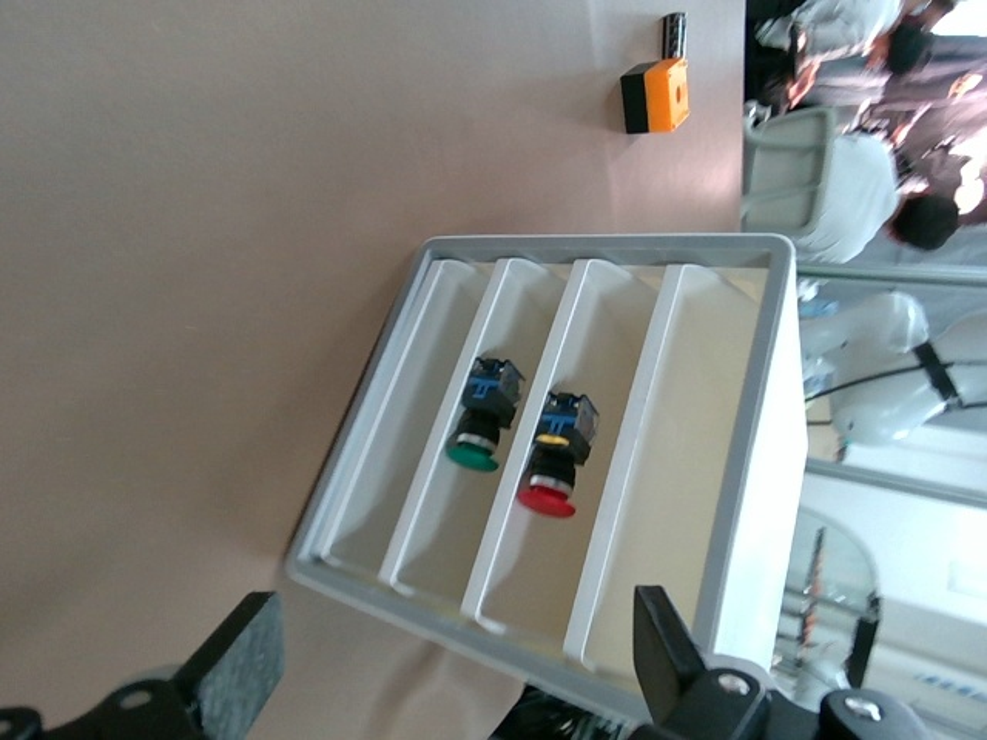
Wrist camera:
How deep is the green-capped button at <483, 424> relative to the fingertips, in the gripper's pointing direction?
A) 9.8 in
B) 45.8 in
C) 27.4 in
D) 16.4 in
A)
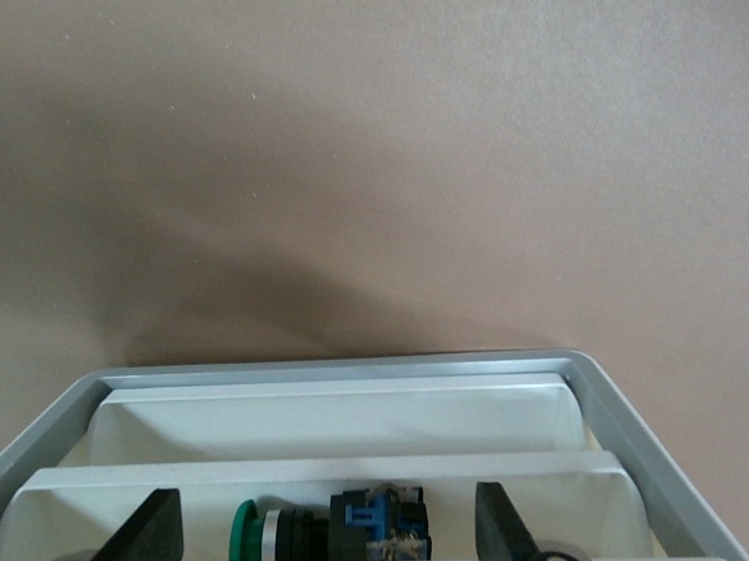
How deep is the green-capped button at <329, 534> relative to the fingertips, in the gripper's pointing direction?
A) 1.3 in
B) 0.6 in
B)
